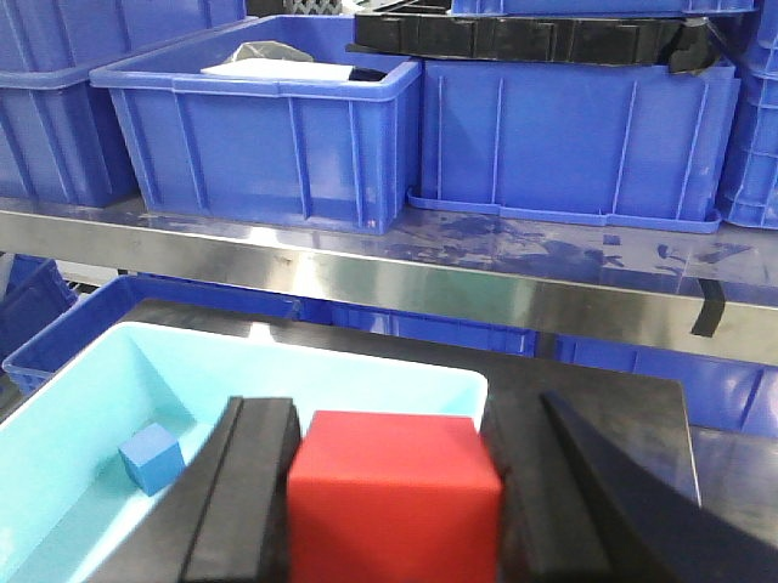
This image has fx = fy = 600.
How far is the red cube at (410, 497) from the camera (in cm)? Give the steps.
True span ≈ 3.3 cm
Edges: (288, 497), (500, 497)
Span in pixels = 500 − 288 = 212 px
Depth = focal length × true span / span in pixels = 600 × 3.3 / 212 = 9.3 cm
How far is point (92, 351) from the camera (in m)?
0.48
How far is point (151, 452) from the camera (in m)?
0.47
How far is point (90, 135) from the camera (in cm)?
74.1
